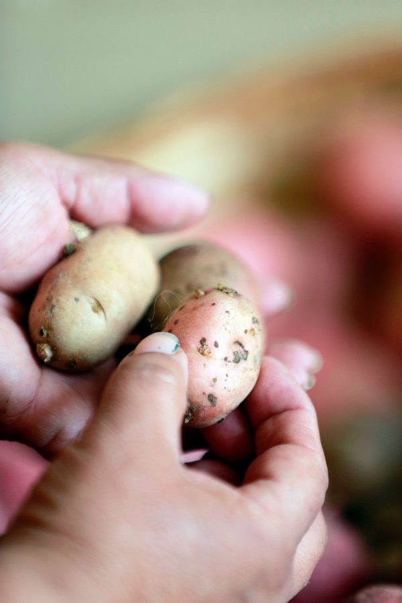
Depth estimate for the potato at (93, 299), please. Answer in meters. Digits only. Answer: 0.268
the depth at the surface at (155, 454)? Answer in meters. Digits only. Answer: 0.205
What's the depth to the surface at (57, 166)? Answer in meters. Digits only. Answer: 0.325
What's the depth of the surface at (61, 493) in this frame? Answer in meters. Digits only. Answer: 0.198
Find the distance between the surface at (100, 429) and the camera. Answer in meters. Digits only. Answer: 0.205
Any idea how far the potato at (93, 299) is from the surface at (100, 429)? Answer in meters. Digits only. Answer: 0.071
